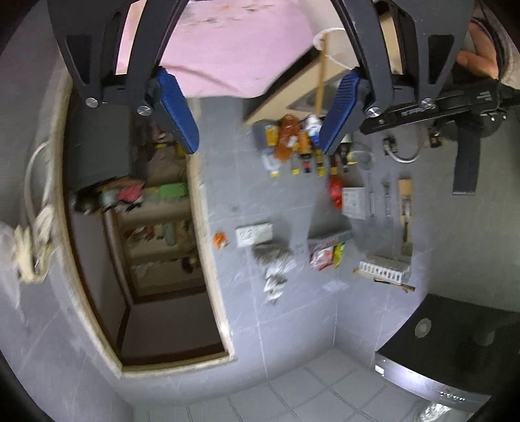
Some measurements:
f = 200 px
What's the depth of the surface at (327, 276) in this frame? 112.3 centimetres.
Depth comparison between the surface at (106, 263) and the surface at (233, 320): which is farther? The surface at (106, 263).
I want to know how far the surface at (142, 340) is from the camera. 124.0 centimetres.
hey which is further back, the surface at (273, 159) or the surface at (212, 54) The surface at (273, 159).
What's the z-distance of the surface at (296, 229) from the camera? 101.0 centimetres.
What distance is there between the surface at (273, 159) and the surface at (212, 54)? 56.1 centimetres.
